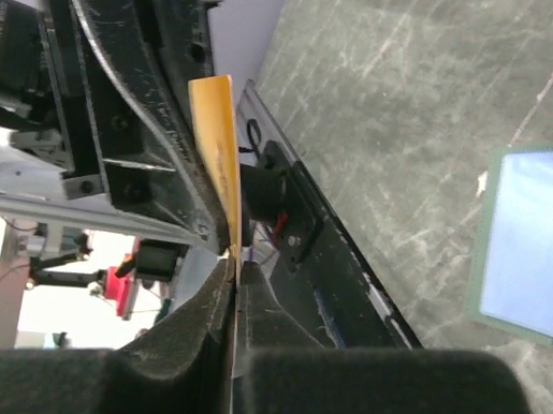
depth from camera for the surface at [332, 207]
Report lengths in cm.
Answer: Its depth is about 47.4cm.
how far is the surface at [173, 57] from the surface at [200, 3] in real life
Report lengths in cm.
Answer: That's roughly 2.9cm.
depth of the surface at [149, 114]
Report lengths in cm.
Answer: 16.3cm, roughly.
